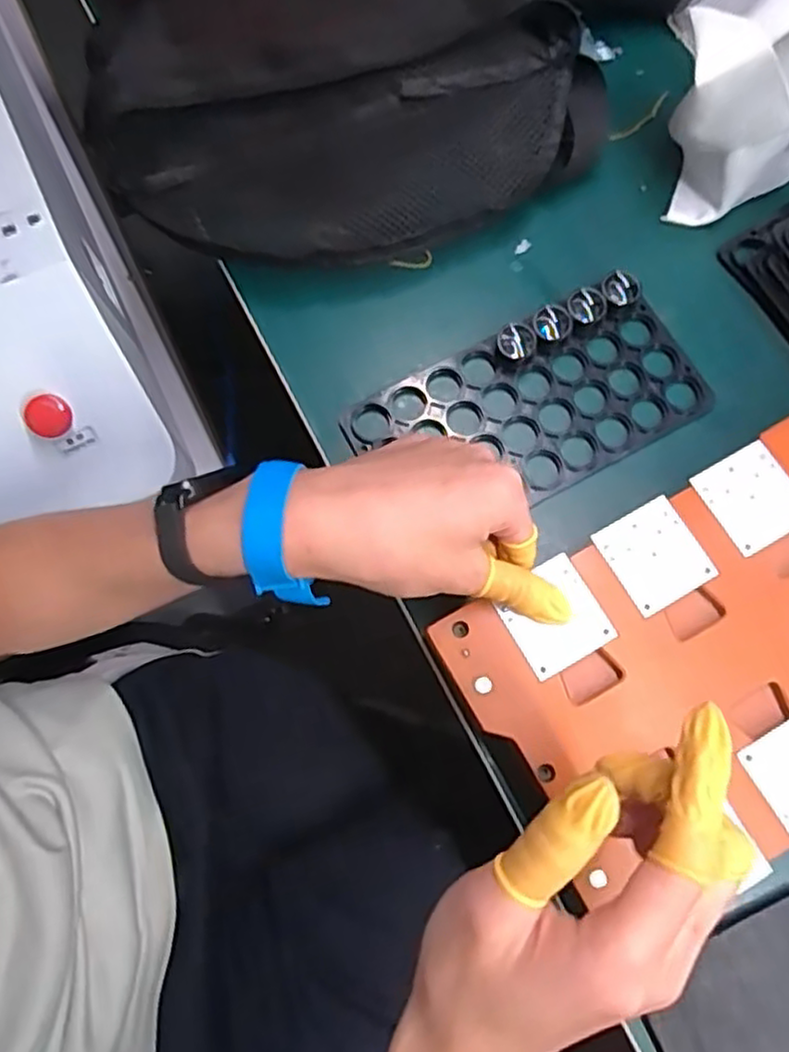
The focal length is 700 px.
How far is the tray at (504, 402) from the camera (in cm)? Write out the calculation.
Edges: (353, 452), (648, 305)
Actual span ~ 19.1 cm
Span in the image = sqrt((648 - 353)**2 + (452 - 305)**2) = 330 px
Depth = focal length * actual span / span in the image = 700 * 19.1 / 330 = 40.5 cm
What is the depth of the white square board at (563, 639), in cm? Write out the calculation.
Edges: (538, 566), (594, 652)
Actual span ~ 5.0 cm
Span in the image = sqrt((594 - 538)**2 + (652 - 566)**2) = 103 px
Depth = focal length * actual span / span in the image = 700 * 5.0 / 103 = 34.0 cm
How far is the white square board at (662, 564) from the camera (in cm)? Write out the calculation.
Edges: (628, 514), (682, 597)
Actual span ~ 4.9 cm
Span in the image = sqrt((682 - 628)**2 + (597 - 514)**2) = 99 px
Depth = focal length * actual span / span in the image = 700 * 4.9 / 99 = 34.6 cm
